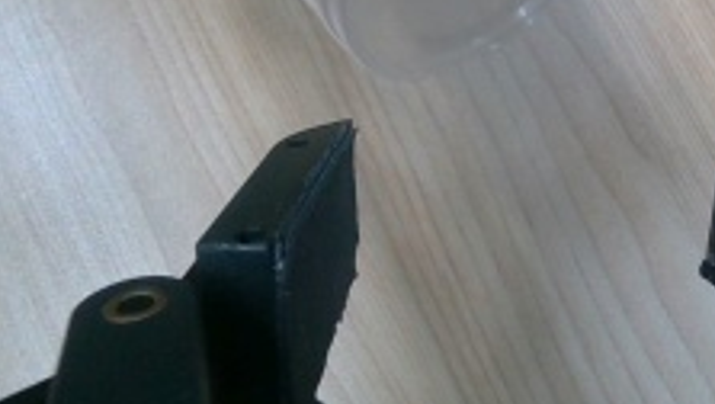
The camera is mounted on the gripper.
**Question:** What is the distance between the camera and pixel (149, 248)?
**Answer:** About 20.4 centimeters.

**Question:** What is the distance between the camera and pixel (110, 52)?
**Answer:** About 20.9 centimeters.

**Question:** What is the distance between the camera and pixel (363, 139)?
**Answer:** About 20.6 centimeters.

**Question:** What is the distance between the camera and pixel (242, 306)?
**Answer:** About 7.4 centimeters.

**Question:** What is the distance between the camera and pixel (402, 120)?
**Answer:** About 20.7 centimeters.

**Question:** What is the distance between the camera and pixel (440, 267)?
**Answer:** About 20.3 centimeters.

